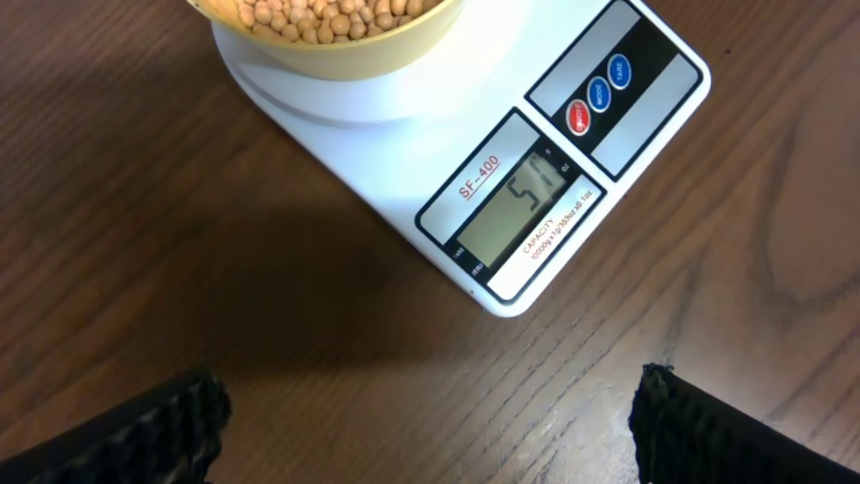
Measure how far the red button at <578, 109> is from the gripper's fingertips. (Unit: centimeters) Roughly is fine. 15
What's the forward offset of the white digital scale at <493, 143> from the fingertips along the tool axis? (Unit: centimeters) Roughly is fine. 11
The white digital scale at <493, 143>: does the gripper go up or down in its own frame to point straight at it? up
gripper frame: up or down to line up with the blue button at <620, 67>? up
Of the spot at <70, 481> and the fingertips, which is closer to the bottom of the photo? the spot at <70, 481>
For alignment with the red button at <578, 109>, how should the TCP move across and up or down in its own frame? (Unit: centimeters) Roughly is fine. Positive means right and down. (+6, -4)
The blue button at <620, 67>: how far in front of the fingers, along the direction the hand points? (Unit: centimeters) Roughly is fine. 14
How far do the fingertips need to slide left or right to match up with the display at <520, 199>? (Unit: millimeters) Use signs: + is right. +37
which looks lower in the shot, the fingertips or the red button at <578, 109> the fingertips
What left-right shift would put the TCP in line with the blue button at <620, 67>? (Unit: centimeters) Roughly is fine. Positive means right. +8
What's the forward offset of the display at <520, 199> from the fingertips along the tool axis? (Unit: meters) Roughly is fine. 0.10
